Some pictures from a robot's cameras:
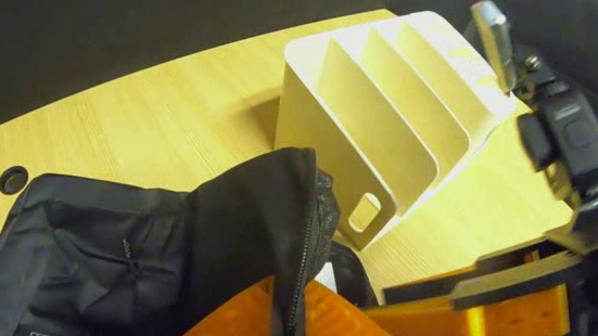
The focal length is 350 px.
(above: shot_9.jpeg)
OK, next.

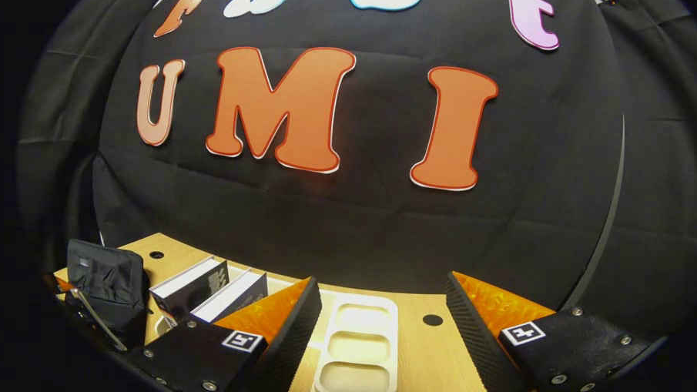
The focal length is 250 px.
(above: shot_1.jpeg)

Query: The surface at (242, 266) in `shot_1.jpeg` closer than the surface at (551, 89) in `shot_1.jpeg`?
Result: no
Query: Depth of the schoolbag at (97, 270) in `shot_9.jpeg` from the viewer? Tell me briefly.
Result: Looks like 0.322 m.
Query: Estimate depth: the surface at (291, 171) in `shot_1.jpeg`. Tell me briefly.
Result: Roughly 0.564 m.
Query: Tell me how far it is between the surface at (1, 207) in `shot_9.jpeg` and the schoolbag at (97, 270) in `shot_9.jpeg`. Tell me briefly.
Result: I get 0.246 m.
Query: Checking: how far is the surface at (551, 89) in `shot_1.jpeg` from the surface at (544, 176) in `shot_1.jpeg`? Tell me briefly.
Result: About 0.258 m, straight-line.
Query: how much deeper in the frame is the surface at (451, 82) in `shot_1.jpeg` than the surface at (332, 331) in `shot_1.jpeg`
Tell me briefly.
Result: The surface at (451, 82) in `shot_1.jpeg` is farther by 0.136 m.
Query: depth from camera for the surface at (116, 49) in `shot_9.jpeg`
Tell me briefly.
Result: 0.503 m or so.
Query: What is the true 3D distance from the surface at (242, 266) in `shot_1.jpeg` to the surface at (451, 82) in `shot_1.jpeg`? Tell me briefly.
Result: Best guess: 0.815 m.
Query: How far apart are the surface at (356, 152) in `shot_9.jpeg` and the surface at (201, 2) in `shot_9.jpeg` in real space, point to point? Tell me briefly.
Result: Just about 0.407 m.
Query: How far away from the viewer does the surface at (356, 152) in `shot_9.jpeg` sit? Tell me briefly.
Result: About 0.379 m from the camera.
